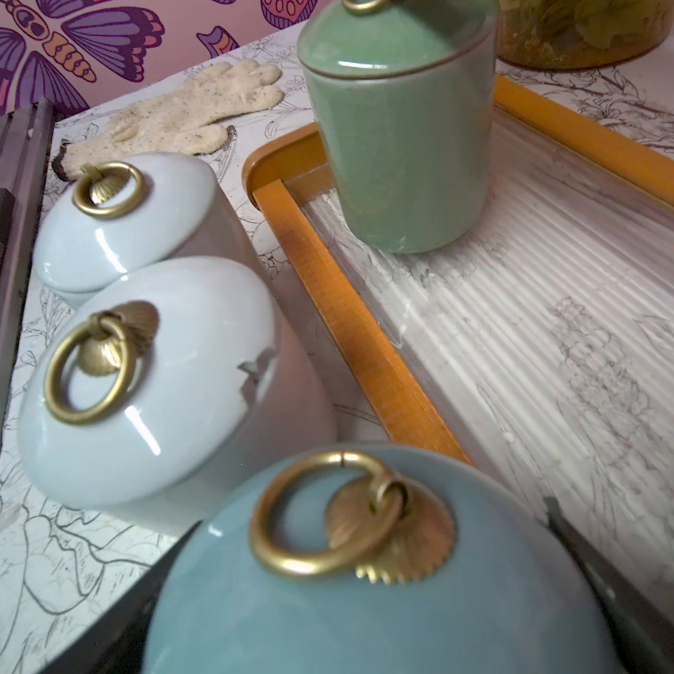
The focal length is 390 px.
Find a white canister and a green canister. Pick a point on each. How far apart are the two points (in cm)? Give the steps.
White canister: at (148, 210), depth ~ 14.0 cm
Green canister: at (397, 49), depth ~ 13.4 cm
Difference across the image ~ 10.2 cm
Depth difference = 14.0 - 13.4 = 0.6 cm
Total distance = sqrt(difference across the image**2 + depth difference**2) = sqrt(10.2**2 + 0.6**2) = 10.2 cm
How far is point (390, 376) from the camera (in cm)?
15.7
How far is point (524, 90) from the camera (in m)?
0.257
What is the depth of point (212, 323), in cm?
10.8
